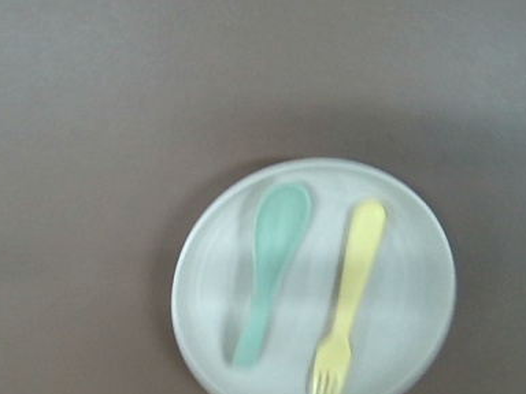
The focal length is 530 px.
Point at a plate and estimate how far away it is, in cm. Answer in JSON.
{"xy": [407, 305], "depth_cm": 39.2}
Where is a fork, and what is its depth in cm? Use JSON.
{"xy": [367, 216], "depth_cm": 37.0}
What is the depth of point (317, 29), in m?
0.33
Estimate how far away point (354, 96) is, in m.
0.35
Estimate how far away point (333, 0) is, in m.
0.33
